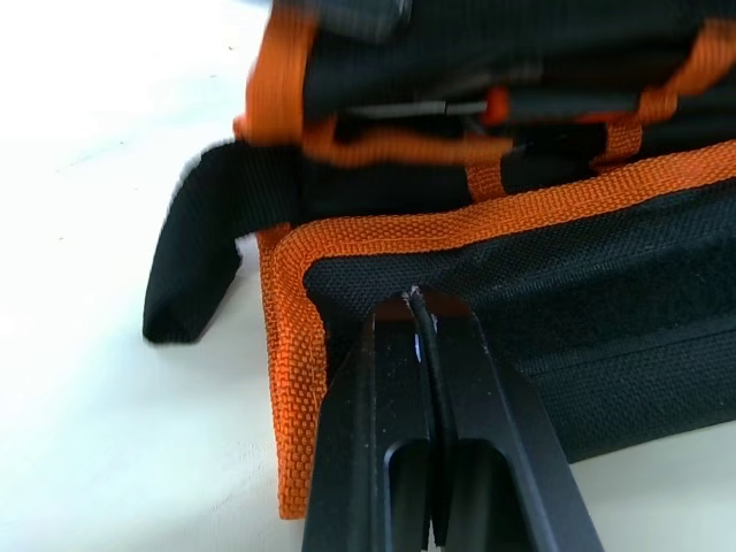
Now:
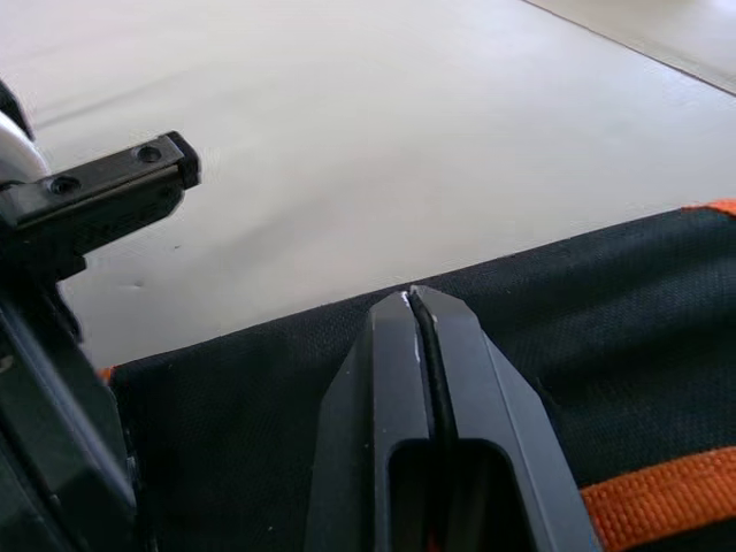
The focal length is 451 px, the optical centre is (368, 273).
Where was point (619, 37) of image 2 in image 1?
out of view
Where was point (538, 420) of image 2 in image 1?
on the gripper
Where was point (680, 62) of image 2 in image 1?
out of view
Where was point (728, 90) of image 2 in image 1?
out of view
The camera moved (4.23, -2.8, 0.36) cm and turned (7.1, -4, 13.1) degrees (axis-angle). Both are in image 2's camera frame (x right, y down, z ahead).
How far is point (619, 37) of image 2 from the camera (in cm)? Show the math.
Match in image 1: out of view, so can't triangulate
Depth ≈ 20.1 cm
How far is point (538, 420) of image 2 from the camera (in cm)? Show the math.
Match in image 1: it moves with the camera, so can't triangulate
Depth ≈ 6.2 cm
